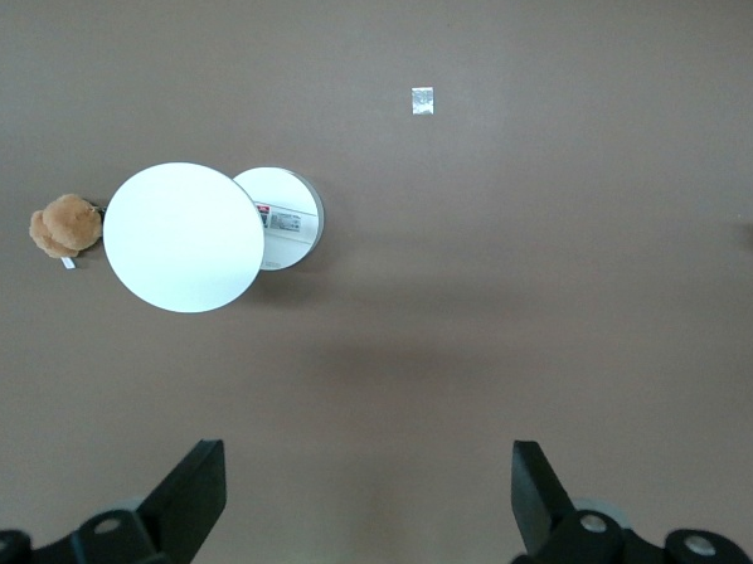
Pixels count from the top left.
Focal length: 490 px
Q1. Tell me which way, left or right, the TCP should go for the white round-disc stand at pixel (183, 238).
A1. I'm going with left.

Q2. Up or down, and how much, to bring the fingers in line with the white round-disc stand at pixel (183, 238) in the wrist camera picture (m)? A rough figure will do.
A2. It's 0.07 m up.

Q3. How far ahead, along the approach direction, is the white round-disc stand at pixel (183, 238) from the gripper fingers (m)? A rough figure will do.
A3. Roughly 0.22 m ahead of the tips.

